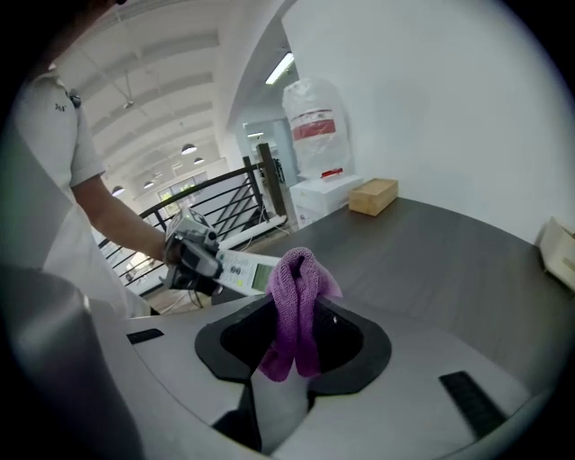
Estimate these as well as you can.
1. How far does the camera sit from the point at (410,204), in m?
Around 0.439 m.
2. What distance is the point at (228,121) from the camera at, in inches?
Somewhere near 92.6 in.
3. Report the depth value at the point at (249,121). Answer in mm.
I'd say 3255 mm.
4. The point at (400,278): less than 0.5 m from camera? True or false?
true
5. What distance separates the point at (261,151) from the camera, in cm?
171.7 cm, roughly.
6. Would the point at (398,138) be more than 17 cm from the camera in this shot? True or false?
true
